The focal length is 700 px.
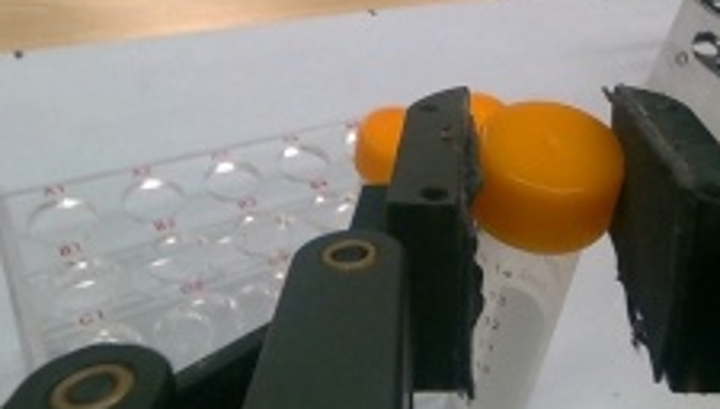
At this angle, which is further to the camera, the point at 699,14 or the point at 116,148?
the point at 699,14

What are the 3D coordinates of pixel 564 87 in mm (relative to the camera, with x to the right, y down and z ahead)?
(127, -72, 413)

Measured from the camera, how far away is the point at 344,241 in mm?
77

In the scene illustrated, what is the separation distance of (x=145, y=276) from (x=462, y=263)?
137mm

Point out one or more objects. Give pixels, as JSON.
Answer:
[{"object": "clear tube", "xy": [507, 365]}]

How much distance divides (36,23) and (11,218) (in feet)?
0.861

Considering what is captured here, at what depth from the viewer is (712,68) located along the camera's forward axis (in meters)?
0.368

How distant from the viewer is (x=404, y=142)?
93mm

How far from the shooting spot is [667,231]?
78mm

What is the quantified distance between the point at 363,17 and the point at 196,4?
110 millimetres

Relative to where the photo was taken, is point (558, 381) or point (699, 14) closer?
point (558, 381)

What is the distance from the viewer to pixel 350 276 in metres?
0.071

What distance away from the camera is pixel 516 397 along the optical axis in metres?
0.142

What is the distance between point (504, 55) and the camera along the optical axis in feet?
1.411

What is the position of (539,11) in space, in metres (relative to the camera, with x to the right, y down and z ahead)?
(0.130, -0.140, 0.479)

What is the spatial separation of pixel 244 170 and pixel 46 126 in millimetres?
151

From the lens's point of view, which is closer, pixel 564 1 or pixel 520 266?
pixel 520 266

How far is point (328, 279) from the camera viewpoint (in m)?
0.070
